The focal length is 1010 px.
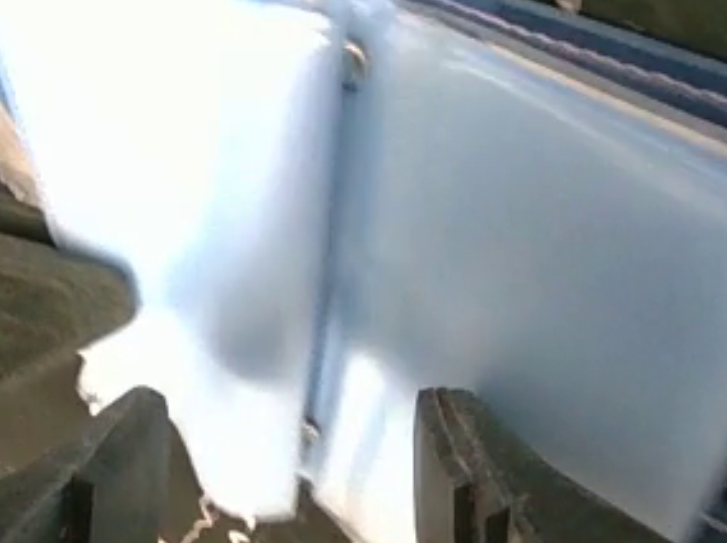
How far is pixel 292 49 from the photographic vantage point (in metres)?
0.126

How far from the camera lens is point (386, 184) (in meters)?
0.132

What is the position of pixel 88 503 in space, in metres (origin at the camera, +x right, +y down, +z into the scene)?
(-0.029, 0.024, 0.103)

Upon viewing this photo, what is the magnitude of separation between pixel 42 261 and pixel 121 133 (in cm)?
2.9

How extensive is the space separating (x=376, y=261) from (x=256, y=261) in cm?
1.9

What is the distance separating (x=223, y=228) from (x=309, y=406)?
34 millimetres

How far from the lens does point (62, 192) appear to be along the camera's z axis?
0.525ft

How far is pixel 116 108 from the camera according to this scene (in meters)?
0.142

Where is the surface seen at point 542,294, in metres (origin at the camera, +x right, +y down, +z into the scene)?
(0.022, 0.003, 0.123)

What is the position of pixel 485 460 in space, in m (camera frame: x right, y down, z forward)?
(0.013, 0.021, 0.109)

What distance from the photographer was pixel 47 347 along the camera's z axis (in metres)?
0.170

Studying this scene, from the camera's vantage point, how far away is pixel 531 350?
5.05 inches

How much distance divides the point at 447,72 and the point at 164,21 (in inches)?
1.51

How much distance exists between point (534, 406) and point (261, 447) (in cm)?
5.6

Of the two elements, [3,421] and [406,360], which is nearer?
[406,360]

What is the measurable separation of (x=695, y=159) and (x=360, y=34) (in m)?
0.044

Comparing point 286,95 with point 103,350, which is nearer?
point 286,95

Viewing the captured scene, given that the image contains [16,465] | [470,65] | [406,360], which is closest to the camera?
[470,65]

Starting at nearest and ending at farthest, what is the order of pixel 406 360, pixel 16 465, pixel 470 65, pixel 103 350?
pixel 470 65 < pixel 406 360 < pixel 103 350 < pixel 16 465

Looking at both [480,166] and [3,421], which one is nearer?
[480,166]

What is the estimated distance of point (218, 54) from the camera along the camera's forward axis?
0.130 m

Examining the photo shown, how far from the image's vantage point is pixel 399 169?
12.9 cm

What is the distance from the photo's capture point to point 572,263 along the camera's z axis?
0.118 meters
